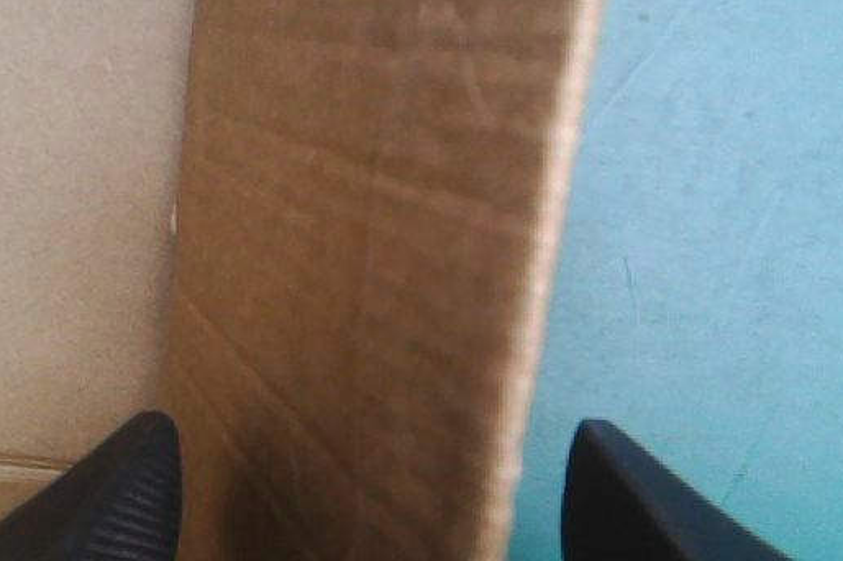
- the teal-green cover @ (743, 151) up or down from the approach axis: up
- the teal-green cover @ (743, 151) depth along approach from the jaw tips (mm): 65
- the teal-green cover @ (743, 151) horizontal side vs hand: right
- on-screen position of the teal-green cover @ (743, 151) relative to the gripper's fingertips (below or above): above
